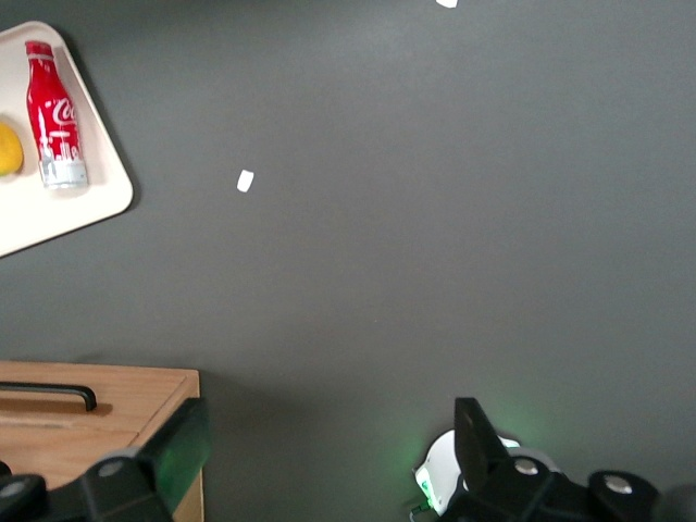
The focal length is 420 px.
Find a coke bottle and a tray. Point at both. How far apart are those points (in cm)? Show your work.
Coke bottle: at (54, 113), depth ≈ 55.8 cm
Tray: at (103, 197), depth ≈ 61.9 cm
Offset across the image ≈ 10.8 cm
Depth offset = 61.9 - 55.8 = 6.1 cm
Total distance = sqrt(offset across the image^2 + depth offset^2) = sqrt(10.8^2 + 6.1^2) = 12.4 cm
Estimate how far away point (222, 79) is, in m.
0.59
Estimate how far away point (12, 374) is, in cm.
62.9
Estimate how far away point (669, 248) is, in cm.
66.8
